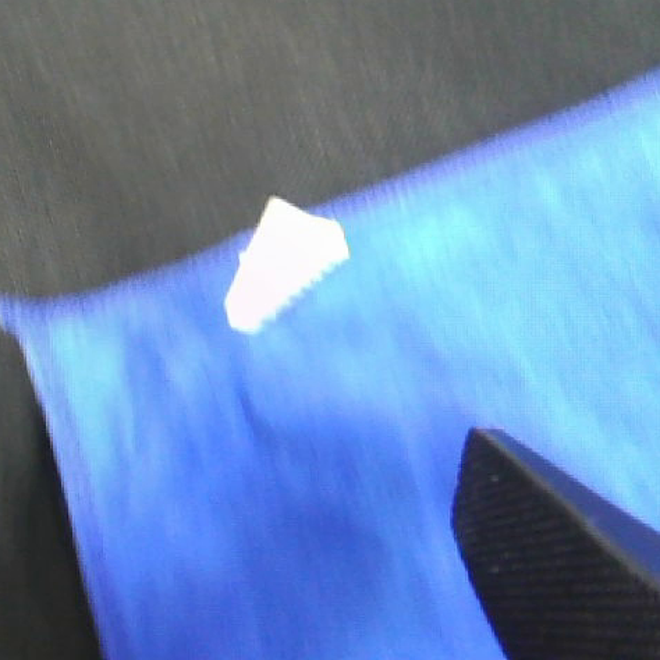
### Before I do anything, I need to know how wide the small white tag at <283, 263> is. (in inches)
About 0.8 in, judging by the image.

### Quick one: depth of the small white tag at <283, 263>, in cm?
I'd say 18.4 cm.

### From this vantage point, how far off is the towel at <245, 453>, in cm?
The towel at <245, 453> sits about 16.4 cm away.

